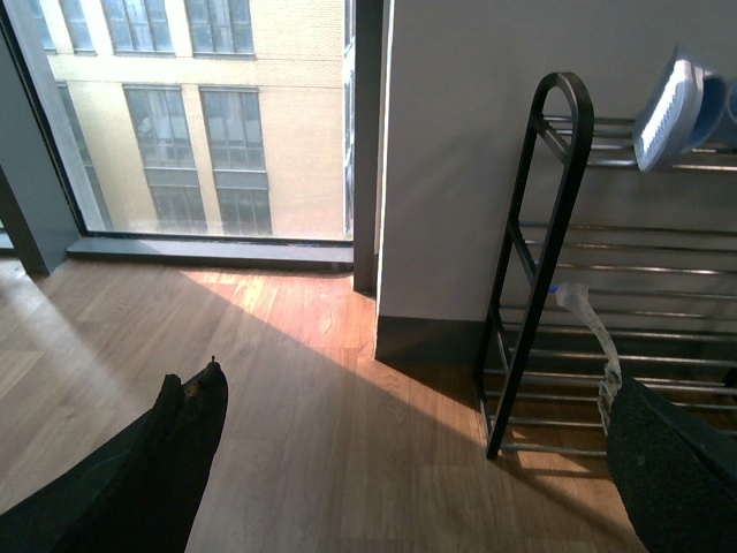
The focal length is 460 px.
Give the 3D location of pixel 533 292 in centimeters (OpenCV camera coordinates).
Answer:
(16.8, 0.9, 46.5)

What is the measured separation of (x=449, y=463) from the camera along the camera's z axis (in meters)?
0.668

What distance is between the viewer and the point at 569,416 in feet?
2.436

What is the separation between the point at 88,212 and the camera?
46.36 inches

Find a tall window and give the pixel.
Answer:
(197, 115)

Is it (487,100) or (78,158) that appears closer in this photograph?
(487,100)

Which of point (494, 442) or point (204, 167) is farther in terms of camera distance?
point (204, 167)

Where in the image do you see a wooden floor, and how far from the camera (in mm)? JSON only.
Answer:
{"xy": [289, 381], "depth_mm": 797}

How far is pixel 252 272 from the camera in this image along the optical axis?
3.689 feet

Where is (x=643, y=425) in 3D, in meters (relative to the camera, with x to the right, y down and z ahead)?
(0.050, 0.026, 0.083)

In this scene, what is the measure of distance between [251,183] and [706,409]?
3.324 feet

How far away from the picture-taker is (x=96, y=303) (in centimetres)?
100.5

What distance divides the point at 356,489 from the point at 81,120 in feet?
3.324

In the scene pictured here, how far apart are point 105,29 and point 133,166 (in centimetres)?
29.4

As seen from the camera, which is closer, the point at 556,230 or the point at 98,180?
the point at 556,230

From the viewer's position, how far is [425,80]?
0.548 m

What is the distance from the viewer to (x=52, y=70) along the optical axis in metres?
0.997

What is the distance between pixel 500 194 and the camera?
61.3 cm

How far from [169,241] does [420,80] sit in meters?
0.878
